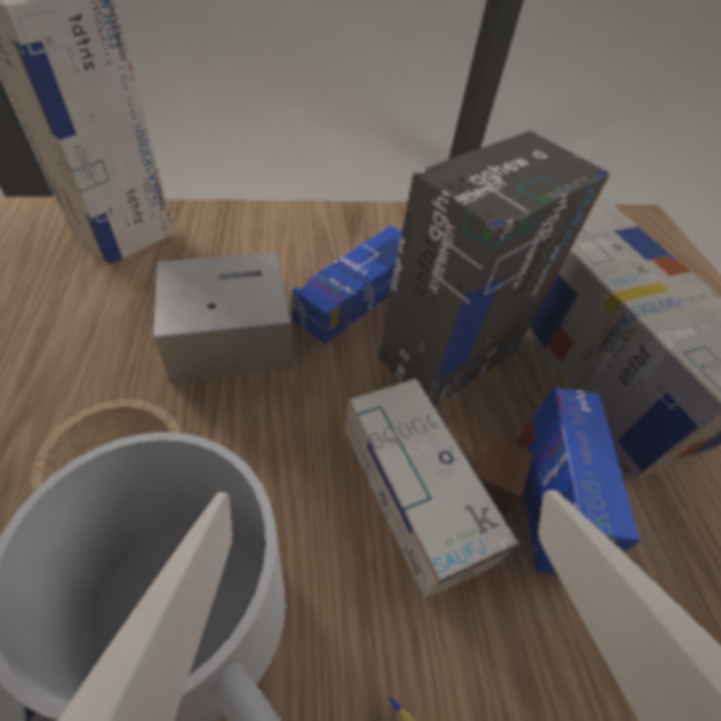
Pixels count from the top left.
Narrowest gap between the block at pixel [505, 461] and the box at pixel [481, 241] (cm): 3.7
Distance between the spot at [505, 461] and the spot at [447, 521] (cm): 5.2
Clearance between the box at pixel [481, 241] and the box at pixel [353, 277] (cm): 3.2
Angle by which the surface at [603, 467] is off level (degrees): 0
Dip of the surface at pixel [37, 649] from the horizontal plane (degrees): 90
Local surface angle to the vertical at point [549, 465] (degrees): 0
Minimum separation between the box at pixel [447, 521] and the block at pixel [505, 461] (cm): 0.5
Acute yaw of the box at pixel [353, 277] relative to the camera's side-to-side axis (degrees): 49
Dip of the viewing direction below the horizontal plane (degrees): 50
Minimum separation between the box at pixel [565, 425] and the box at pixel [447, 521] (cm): 1.9
